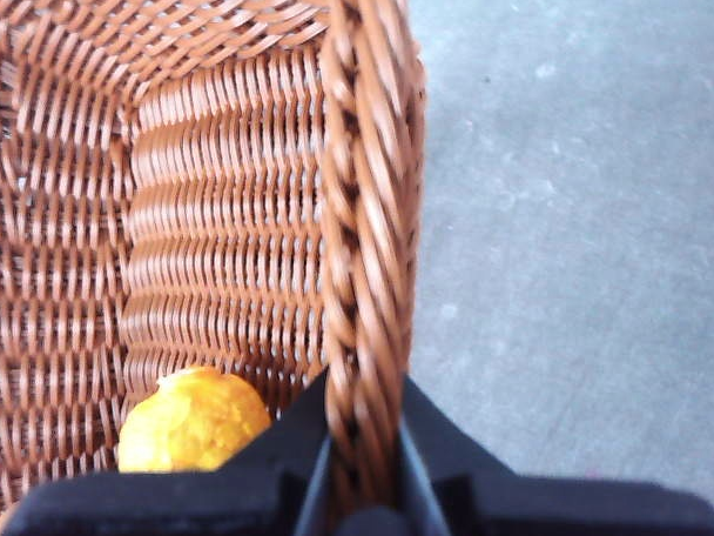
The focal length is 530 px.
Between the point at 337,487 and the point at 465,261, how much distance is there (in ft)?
0.888

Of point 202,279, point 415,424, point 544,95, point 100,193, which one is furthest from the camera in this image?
point 544,95

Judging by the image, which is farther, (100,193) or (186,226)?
(100,193)

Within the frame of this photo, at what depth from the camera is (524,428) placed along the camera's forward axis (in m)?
0.300

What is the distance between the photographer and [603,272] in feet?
1.013

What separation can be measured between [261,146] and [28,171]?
108 mm

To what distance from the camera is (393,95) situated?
9.3 cm

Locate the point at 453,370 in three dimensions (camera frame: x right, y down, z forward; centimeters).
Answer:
(6.0, 6.4, 32.7)

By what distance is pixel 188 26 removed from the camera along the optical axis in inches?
8.03

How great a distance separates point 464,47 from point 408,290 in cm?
35.5

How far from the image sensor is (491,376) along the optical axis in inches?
12.48

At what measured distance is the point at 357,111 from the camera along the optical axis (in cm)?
9.6

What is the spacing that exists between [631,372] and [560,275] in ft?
0.218

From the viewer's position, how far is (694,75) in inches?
12.67

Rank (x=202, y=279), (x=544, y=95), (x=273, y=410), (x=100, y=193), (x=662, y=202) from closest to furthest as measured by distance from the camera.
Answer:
(x=273, y=410) < (x=202, y=279) < (x=100, y=193) < (x=662, y=202) < (x=544, y=95)

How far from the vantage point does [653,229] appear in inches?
11.99

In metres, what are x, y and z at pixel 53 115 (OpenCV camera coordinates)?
(-0.132, -0.066, 0.235)

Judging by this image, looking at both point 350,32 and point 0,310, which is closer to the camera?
point 350,32

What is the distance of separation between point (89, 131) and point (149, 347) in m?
0.102

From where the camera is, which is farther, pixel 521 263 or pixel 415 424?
pixel 521 263

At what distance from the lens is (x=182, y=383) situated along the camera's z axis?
0.550 feet

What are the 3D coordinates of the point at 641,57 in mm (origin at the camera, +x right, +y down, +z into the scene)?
(184, -136, 340)

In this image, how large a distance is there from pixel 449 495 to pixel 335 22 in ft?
0.268
